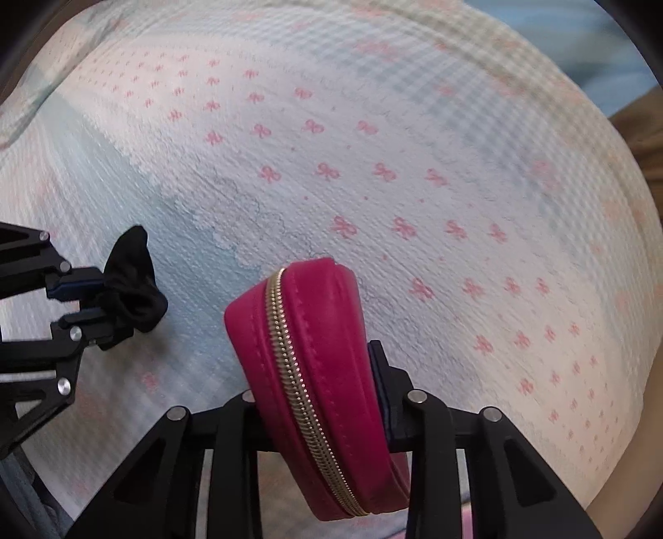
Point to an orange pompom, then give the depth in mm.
No orange pompom in view, so I can't say.
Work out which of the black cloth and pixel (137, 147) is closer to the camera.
The black cloth
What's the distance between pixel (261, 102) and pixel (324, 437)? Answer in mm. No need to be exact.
206 mm
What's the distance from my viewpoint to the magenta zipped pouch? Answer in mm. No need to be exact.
64 mm
